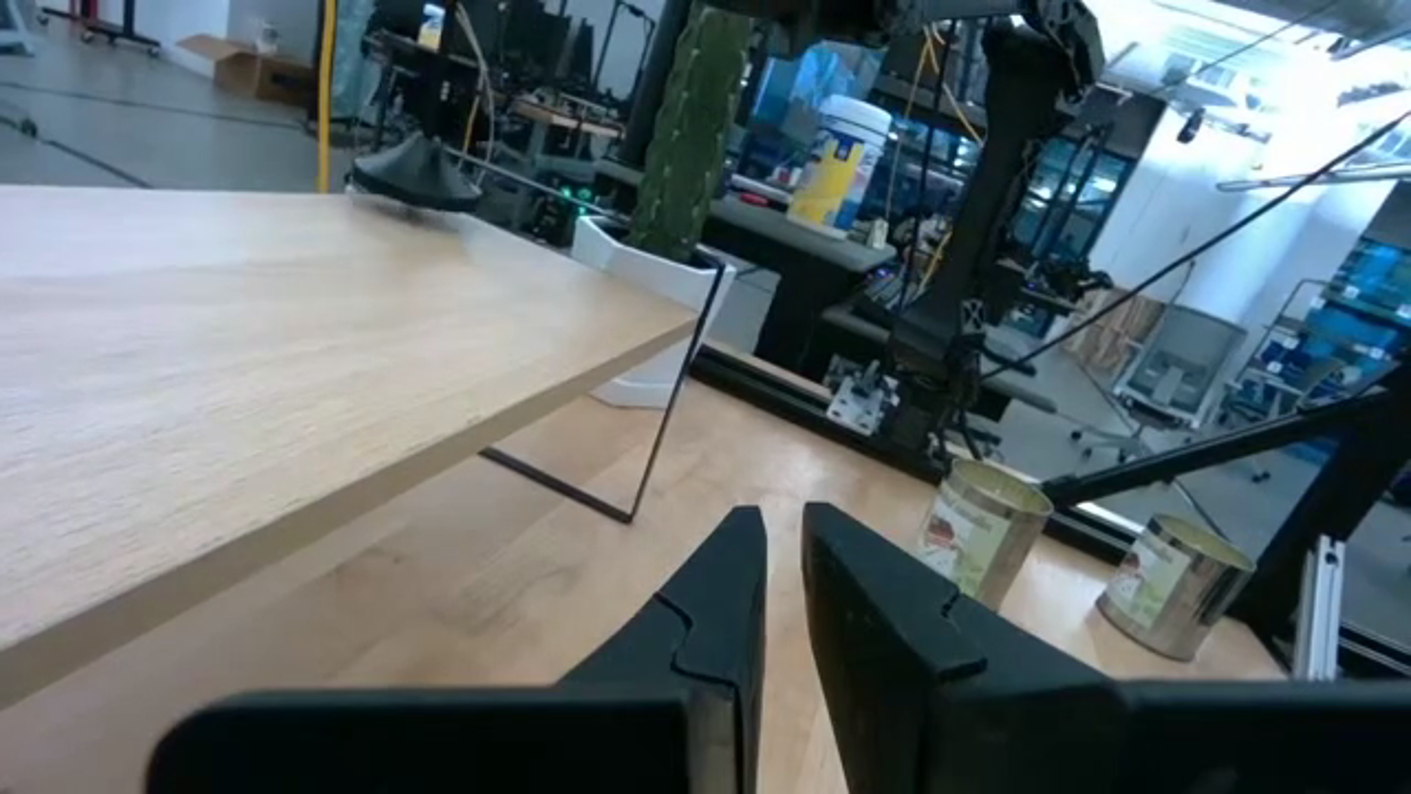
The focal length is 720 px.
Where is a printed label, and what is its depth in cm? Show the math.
Pixel: (1154, 565)
Opposite edges: (1126, 611), (1167, 545)
Size in the image = sqrt((1167 - 1126)^2 + (611 - 545)^2) = 78 px
Physical size ≈ 6.1 cm
Depth = focal length * physical size / size in the image = 720 * 6.1 / 78 = 56.3 cm
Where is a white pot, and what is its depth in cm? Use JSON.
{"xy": [649, 393], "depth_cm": 64.3}
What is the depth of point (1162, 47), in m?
4.451
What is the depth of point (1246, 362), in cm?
440.9
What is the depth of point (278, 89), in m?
4.802
